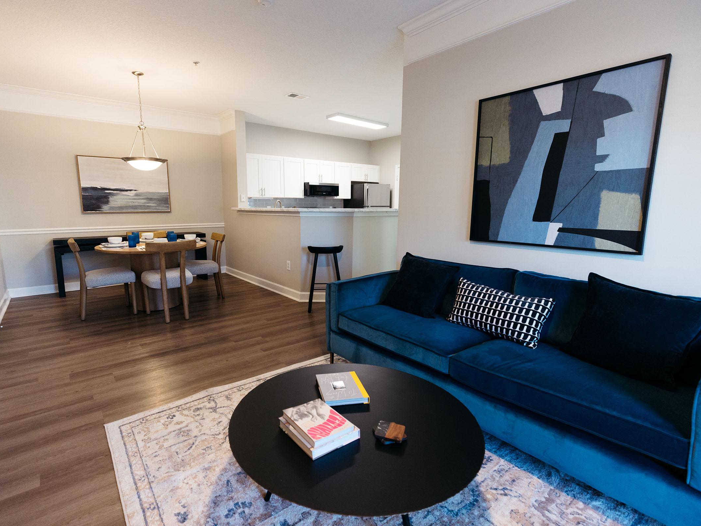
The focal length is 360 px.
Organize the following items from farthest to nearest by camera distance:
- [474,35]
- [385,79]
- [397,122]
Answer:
[397,122]
[385,79]
[474,35]

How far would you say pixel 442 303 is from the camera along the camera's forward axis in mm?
2649

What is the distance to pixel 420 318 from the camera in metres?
2.50

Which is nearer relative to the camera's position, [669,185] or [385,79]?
[669,185]

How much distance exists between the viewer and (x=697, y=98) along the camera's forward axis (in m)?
1.84

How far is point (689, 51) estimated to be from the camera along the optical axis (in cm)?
185

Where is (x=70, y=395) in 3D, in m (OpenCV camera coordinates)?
(-1.81, 0.86, 2.24)

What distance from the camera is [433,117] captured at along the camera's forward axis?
9.75 ft

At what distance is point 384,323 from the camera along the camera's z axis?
2392mm

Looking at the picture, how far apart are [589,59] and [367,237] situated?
2980 millimetres

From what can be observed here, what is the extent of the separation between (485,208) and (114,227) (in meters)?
5.15

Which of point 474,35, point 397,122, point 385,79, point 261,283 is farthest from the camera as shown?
point 397,122

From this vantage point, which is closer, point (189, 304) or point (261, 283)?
point (189, 304)

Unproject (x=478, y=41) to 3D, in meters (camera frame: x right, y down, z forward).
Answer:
(0.91, -1.59, 2.63)

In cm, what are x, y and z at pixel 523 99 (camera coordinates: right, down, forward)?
(113, -108, 242)

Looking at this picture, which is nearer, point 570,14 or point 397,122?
point 570,14

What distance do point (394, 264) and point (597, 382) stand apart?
375cm

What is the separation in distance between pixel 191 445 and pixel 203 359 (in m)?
1.08

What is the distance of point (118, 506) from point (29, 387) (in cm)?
151

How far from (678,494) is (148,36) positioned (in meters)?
4.28

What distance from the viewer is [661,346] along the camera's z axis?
1626mm

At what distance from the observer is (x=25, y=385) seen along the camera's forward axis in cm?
234

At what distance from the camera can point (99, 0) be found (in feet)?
7.92
